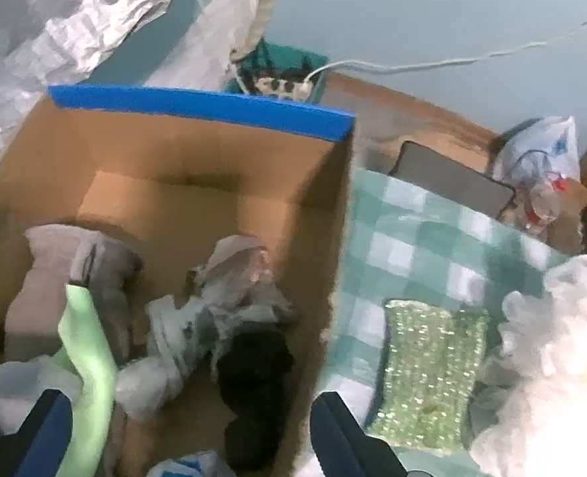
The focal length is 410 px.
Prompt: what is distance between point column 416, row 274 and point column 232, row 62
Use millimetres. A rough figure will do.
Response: 1062 mm

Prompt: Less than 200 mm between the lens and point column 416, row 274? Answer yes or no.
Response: no

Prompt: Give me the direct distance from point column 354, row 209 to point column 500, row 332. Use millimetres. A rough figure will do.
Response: 149 mm

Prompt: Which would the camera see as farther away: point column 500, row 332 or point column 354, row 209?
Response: point column 354, row 209

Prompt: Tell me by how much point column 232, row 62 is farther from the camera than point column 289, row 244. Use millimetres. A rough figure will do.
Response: 858 mm

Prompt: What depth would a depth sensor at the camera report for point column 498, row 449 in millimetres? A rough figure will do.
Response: 218 mm

